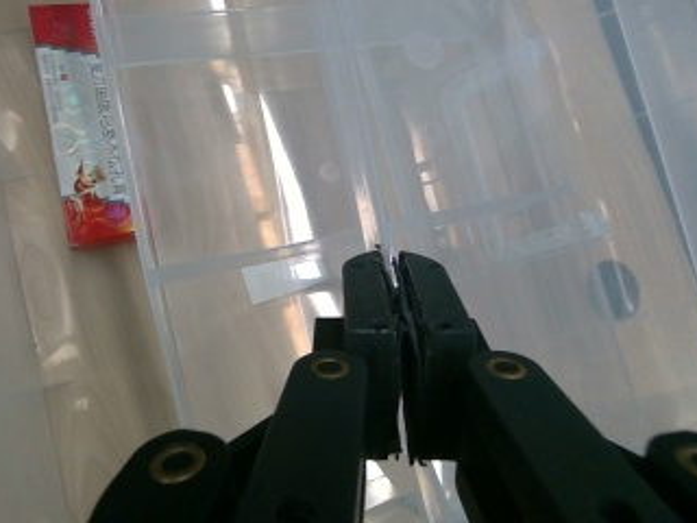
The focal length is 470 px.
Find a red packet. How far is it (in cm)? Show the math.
Location: (77, 99)
Opposite edges: (51, 128), (113, 117)
Span in pixels = √((113 − 51)² + (128 − 117)²) = 63 px
Real span ≈ 3.7 cm
Depth = focal length × real span / span in pixels = 470 × 3.7 / 63 = 27.6 cm
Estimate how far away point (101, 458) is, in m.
0.258
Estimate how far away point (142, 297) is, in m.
0.276
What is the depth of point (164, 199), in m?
0.262
